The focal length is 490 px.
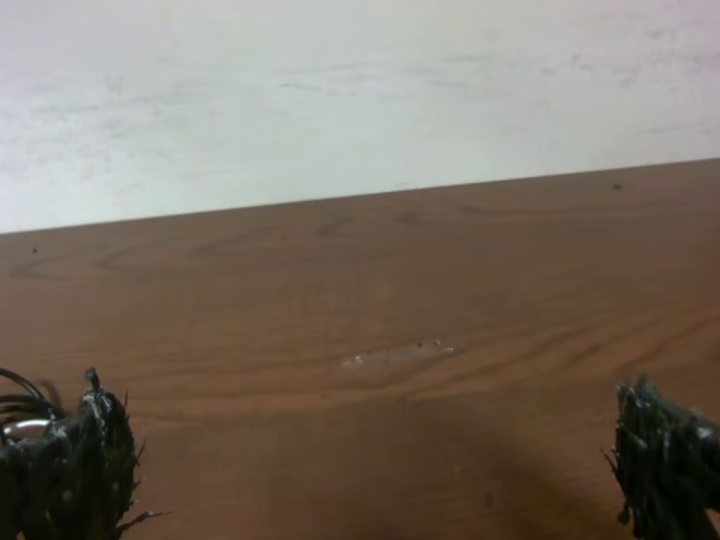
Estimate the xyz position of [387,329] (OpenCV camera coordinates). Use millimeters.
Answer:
(22, 46, 377)

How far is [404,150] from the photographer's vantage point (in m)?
0.577

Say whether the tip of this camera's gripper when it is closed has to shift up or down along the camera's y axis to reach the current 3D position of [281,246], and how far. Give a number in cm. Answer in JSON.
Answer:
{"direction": "up", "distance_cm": 5.9}

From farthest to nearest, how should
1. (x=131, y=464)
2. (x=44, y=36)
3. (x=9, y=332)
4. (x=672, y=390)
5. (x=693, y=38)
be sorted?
1. (x=693, y=38)
2. (x=44, y=36)
3. (x=9, y=332)
4. (x=672, y=390)
5. (x=131, y=464)

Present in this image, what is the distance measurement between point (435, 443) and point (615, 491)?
9.6 centimetres

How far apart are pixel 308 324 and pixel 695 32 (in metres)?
0.538

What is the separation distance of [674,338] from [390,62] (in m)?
0.381

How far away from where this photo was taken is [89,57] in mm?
501

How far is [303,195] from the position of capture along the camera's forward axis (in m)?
0.598

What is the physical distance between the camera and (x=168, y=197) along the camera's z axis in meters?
0.587

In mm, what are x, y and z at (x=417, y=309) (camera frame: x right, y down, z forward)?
(47, 32, 395)

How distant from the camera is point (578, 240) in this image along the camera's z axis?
0.460m

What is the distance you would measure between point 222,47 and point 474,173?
0.320 m

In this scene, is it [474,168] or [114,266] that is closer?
[114,266]

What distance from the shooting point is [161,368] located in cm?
36.7

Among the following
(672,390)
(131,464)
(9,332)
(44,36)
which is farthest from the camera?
(44,36)

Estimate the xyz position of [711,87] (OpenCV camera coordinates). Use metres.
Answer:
(0.418, -0.216, 0.567)

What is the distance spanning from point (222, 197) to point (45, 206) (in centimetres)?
21.0

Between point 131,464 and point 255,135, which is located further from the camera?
point 255,135

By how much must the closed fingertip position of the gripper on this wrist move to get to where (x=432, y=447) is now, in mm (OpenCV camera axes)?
(42, 69, 187)

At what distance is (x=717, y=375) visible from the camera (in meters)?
0.304

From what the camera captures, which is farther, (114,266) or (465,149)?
(465,149)

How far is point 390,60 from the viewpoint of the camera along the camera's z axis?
1.720ft

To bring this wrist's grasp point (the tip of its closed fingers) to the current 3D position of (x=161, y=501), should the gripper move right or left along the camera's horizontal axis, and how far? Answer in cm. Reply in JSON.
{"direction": "left", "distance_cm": 11.1}

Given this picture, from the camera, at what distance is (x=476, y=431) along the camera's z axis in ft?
0.945

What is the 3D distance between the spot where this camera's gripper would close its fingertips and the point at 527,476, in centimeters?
20.3

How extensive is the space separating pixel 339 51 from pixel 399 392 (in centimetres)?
37.1
